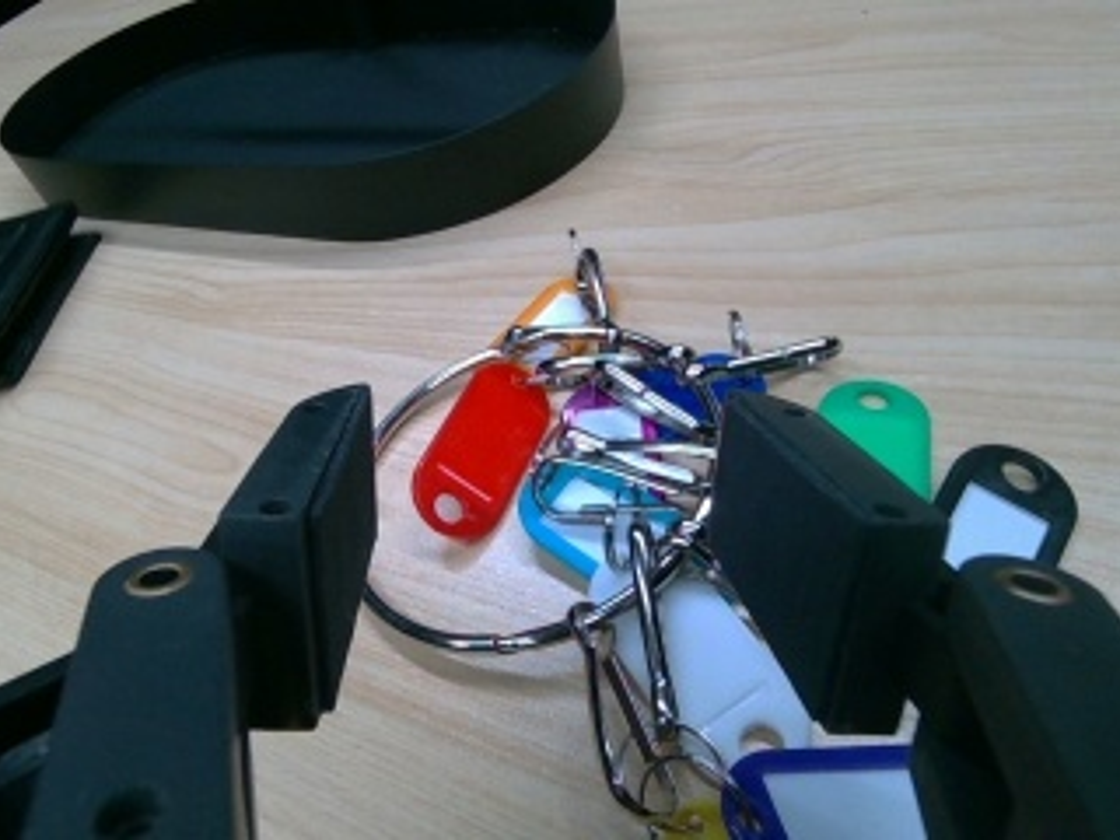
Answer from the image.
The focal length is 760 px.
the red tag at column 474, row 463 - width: 0.021m.
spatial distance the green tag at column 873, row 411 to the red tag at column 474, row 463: 0.087m.
